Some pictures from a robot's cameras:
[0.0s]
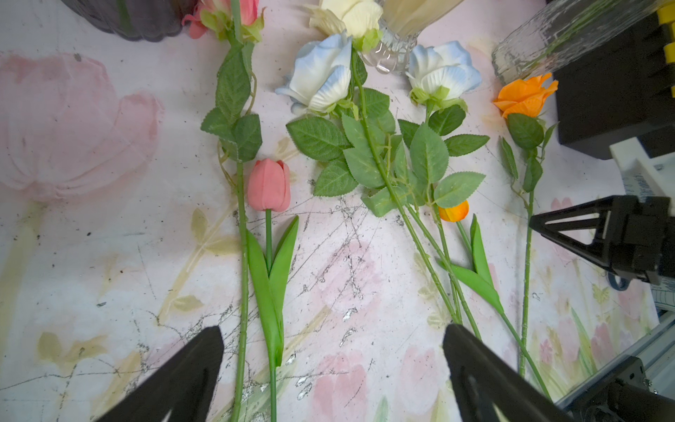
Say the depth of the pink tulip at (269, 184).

19.4 cm

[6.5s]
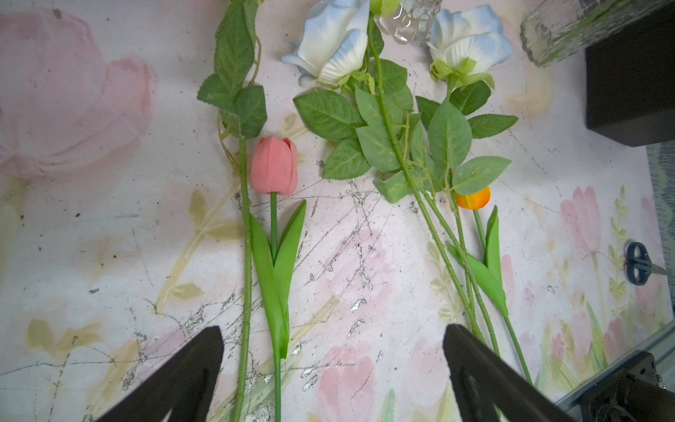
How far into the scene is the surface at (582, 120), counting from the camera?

38.7 cm

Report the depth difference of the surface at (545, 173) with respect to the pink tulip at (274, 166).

17.0 cm

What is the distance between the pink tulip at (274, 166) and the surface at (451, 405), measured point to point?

29.8 cm

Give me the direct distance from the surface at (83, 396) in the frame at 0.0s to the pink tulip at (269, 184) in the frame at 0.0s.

18.6 cm

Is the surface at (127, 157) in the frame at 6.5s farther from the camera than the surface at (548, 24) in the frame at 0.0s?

Nope

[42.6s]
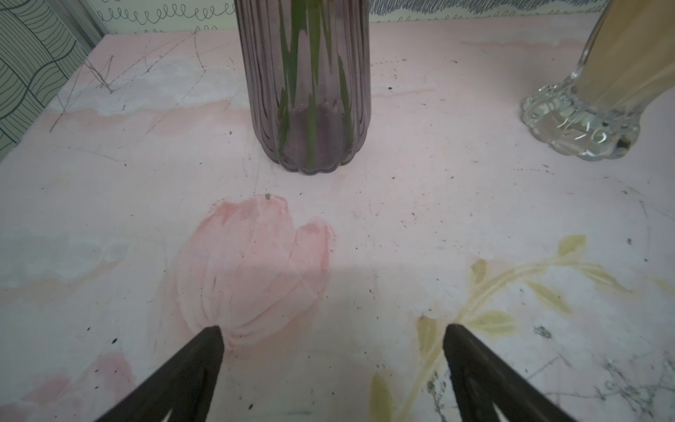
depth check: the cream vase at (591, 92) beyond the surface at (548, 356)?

Yep

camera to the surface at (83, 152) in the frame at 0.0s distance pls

17.9 cm

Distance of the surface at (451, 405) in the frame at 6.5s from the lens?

25.6 cm

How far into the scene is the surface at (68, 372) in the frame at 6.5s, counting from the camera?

15.2 cm

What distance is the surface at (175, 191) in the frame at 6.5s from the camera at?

18.0 cm

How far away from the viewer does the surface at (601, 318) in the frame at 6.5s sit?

36.7 cm

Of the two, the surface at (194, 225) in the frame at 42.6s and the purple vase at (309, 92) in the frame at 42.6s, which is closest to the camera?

The purple vase at (309, 92) in the frame at 42.6s

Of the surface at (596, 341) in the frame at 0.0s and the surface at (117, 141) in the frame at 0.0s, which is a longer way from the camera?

The surface at (596, 341) in the frame at 0.0s

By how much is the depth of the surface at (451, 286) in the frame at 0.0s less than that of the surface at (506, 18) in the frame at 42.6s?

7.1 cm

